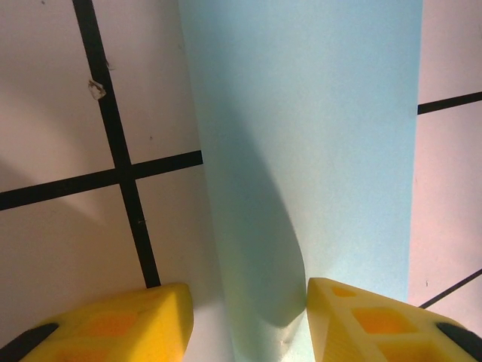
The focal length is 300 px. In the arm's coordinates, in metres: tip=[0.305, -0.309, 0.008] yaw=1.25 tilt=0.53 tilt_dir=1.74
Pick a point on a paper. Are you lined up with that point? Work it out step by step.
Paper: at (317, 135)
Spot straight below the gripper: (241, 288)
Error right in the picture ≈ 0.029 m
Error up in the picture ≈ 0.047 m
Picture right, in the arm's axes = (cos(yaw), sin(yaw)) = (cos(1.25), sin(1.25)) = (0.315, 0.949)
Picture up, in the arm's axes = (-sin(yaw), cos(yaw)) = (-0.949, 0.315)
Move = error right * picture right + error up * picture up = 0.029 * (0.315, 0.949) + 0.047 * (-0.949, 0.315) = (-0.035, 0.042) m
Goal = tip + move = (0.305, -0.309) + (-0.035, 0.042) = (0.270, -0.267) m
Length of the move = sqrt((-0.035)^2 + 0.042^2) = 0.055 m
Lined up (within 0.02 m)? 0.055 >= 0.02, so no
